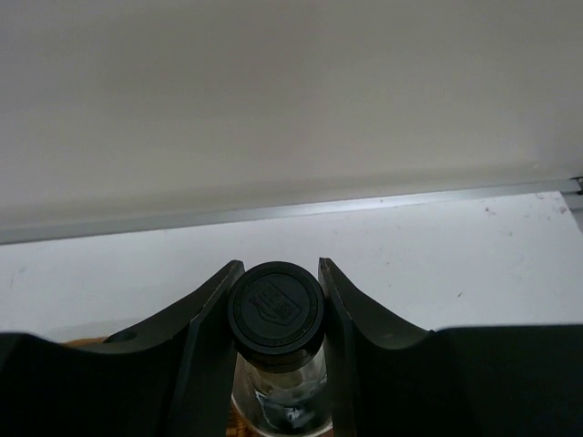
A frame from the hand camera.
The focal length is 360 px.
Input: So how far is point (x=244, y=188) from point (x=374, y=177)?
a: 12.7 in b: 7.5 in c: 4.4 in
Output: b
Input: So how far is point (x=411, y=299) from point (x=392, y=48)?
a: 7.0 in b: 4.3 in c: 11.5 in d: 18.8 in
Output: c
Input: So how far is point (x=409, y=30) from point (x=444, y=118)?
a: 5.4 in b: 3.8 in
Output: a
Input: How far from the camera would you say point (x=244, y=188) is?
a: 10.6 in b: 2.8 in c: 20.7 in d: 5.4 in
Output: c
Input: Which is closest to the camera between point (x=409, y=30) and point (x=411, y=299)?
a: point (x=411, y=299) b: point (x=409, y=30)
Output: b
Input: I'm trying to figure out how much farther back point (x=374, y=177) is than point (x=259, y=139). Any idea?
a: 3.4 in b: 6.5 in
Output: a
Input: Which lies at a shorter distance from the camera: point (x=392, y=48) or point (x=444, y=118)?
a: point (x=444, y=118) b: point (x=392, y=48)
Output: b
